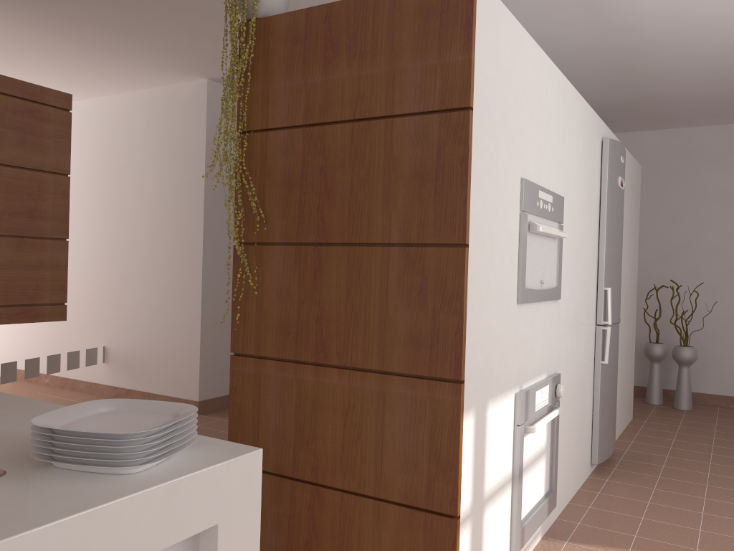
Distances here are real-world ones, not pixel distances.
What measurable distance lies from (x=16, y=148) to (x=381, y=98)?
2.09 meters

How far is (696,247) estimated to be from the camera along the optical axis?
226 inches

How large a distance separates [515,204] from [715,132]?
4424mm

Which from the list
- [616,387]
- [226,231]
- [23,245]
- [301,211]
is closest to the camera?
[301,211]

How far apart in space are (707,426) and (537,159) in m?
3.46

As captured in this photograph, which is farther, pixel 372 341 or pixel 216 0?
pixel 216 0

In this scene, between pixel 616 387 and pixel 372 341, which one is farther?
pixel 616 387

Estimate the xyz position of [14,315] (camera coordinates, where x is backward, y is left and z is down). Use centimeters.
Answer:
(-314, 174, 20)

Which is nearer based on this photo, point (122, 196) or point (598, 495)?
point (598, 495)

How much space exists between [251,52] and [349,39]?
1.24 ft

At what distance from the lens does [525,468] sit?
7.97 ft

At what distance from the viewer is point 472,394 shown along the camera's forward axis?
194 cm

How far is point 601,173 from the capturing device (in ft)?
11.8

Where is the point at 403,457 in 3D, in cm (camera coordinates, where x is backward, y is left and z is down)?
(-195, -11, 56)

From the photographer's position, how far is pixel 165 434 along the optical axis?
104cm

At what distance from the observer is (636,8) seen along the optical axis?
129 inches

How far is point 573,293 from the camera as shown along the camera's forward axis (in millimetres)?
3093

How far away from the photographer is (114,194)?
5235 millimetres

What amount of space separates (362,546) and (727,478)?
261 centimetres

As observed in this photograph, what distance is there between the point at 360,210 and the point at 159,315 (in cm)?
337

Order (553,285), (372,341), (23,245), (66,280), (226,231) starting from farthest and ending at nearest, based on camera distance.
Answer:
(226,231)
(66,280)
(23,245)
(553,285)
(372,341)

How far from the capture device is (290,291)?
218cm

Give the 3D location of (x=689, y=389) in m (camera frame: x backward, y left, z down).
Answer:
(-5.43, -2.75, 0.98)
